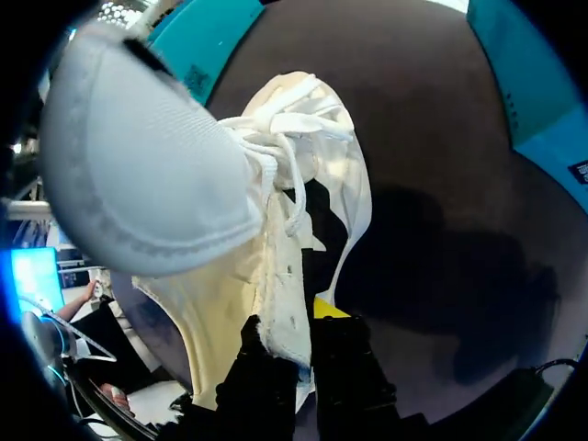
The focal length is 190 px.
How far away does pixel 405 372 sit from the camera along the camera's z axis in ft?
0.469

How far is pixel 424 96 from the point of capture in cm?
13.5

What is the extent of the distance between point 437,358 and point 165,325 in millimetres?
466

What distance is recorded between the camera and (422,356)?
139 millimetres

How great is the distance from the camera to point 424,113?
13.7 centimetres

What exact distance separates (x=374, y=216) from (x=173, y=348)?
0.469 meters

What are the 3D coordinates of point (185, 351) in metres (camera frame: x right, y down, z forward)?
(-0.242, 0.250, 0.267)

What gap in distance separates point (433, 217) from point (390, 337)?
119 millimetres

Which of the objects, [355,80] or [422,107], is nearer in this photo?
[422,107]

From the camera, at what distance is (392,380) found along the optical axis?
0.147 metres

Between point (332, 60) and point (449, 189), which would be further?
point (332, 60)

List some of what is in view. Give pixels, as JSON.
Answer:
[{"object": "shoe", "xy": [276, 221]}]

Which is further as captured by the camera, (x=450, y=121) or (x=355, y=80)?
(x=355, y=80)

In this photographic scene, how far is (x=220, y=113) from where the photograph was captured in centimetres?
21.9

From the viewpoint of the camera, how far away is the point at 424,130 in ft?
0.455

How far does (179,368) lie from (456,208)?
1.921ft

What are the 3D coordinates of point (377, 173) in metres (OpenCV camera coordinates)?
(0.061, -0.046, 0.156)

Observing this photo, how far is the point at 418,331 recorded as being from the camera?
0.468 feet
